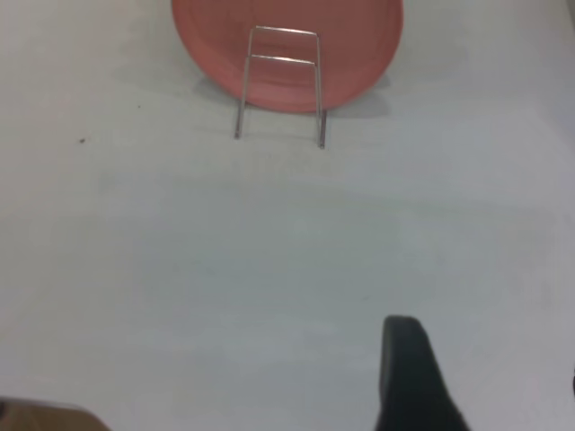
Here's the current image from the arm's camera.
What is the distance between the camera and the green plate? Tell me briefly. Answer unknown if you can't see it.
unknown

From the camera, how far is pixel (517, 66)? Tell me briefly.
Roughly 599 millimeters from the viewpoint.

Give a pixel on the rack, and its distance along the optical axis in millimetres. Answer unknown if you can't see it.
(284, 60), 530 millimeters

